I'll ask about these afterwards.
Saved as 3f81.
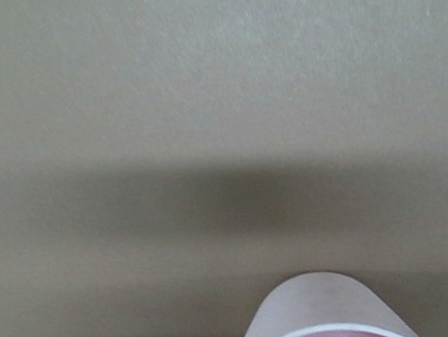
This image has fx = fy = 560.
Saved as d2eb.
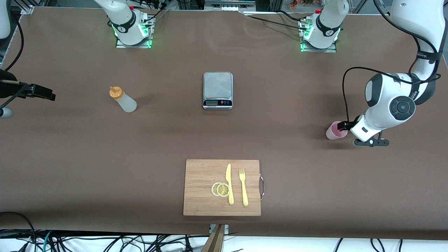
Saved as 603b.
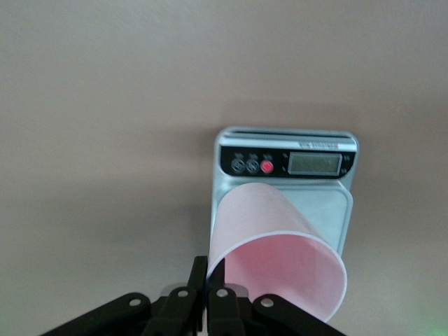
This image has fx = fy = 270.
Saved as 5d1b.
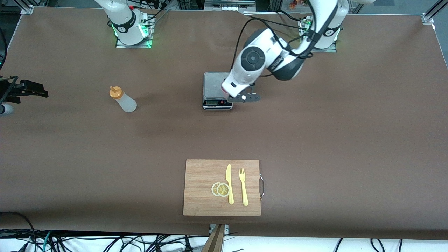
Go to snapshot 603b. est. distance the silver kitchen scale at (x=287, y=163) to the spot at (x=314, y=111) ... 66 mm.
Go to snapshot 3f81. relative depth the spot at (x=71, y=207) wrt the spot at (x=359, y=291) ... 31 mm.
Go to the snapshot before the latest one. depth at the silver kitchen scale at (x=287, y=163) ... 259 mm.
